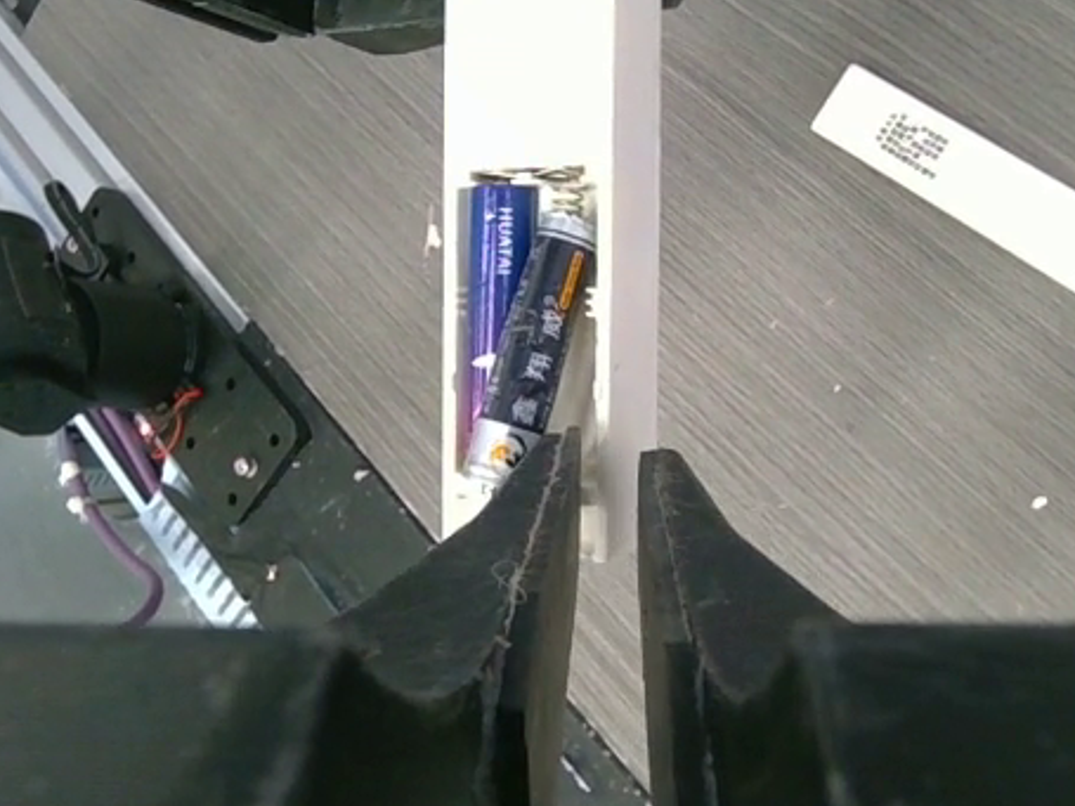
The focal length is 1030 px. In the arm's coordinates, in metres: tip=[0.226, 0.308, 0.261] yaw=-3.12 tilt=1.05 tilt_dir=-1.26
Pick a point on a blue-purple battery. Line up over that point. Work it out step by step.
Blue-purple battery: at (504, 202)
Spot straight below the gripper: (611, 464)
Gap right in the image: about -0.015 m
Gap up in the image: about 0.039 m
Image right, in the arm's axes = (cos(yaw), sin(yaw)) = (cos(-3.12), sin(-3.12)) = (-1.000, -0.022)
Image up, in the arm's axes = (-sin(yaw), cos(yaw)) = (0.022, -1.000)
Move = gap right * image right + gap up * image up = -0.015 * (-1.000, -0.022) + 0.039 * (0.022, -1.000) = (0.016, -0.039) m
Target = tip + move = (0.226, 0.308) + (0.016, -0.039) = (0.242, 0.269) m
Length of the move = sqrt(0.016^2 + (-0.039)^2) = 0.042 m
Lined up before moving (within 0.02 m)? 0.042 >= 0.02, so no
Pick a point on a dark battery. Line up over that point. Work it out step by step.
Dark battery: at (558, 273)
Spot straight below the gripper: (611, 464)
Gap right in the image: about -0.006 m
Gap up in the image: about 0.028 m
Image right, in the arm's axes = (cos(yaw), sin(yaw)) = (cos(-3.12), sin(-3.12)) = (-1.000, -0.022)
Image up, in the arm's axes = (-sin(yaw), cos(yaw)) = (0.022, -1.000)
Move = gap right * image right + gap up * image up = -0.006 * (-1.000, -0.022) + 0.028 * (0.022, -1.000) = (0.007, -0.028) m
Target = tip + move = (0.226, 0.308) + (0.007, -0.028) = (0.233, 0.280) m
Length of the move = sqrt(0.007^2 + (-0.028)^2) = 0.029 m
Lined up before moving (within 0.02 m)? 0.029 >= 0.02, so no
